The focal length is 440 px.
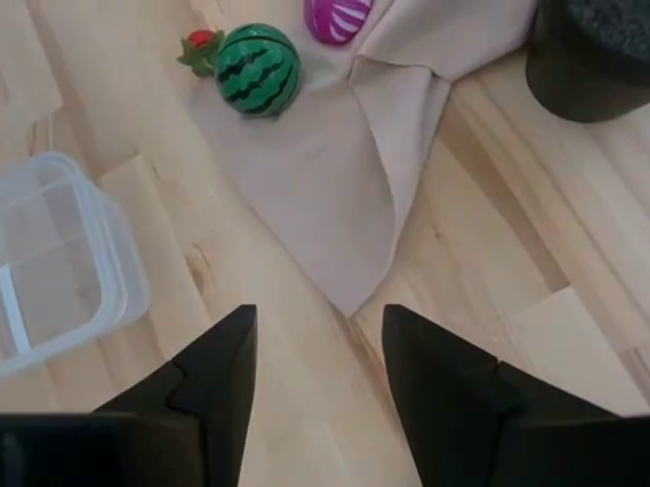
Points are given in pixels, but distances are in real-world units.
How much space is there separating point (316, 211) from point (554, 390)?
0.263 m

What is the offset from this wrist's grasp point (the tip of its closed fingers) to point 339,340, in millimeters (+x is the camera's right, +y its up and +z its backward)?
(9, -49, -201)

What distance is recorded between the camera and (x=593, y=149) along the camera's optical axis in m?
0.320

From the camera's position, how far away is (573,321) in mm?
300

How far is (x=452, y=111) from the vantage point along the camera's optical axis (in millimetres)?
334

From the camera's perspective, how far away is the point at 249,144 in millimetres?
338

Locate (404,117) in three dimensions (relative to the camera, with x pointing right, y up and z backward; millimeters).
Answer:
(54, 88, -313)

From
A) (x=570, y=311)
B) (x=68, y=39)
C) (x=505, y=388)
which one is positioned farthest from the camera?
(x=68, y=39)

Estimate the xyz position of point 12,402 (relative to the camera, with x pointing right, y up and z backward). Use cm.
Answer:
(-24.7, -12.6, -32.4)

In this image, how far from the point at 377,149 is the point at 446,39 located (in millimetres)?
90

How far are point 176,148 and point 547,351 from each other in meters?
0.308

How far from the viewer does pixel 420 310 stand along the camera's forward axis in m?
0.310

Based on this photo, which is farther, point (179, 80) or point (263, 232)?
point (179, 80)

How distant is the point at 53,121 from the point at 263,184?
20.4 centimetres

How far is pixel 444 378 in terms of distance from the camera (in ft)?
0.251

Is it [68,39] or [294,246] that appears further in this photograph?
[68,39]

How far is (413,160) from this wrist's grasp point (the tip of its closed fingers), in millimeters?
216

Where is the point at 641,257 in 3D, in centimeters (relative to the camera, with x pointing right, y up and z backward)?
(20.6, -0.9, -30.4)

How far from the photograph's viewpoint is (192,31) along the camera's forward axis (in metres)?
0.367

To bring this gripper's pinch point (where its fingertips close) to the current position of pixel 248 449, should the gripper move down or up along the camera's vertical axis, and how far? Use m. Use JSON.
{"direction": "down", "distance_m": 0.125}

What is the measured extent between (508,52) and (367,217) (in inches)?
6.03

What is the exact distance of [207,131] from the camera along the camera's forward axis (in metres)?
0.346

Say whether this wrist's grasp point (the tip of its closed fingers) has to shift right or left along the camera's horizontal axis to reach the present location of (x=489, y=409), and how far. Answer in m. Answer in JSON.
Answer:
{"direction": "right", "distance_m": 0.023}

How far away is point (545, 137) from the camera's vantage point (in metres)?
0.325

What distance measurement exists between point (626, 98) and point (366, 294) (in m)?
0.190

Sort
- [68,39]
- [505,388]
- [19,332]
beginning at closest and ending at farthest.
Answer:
[505,388] < [19,332] < [68,39]
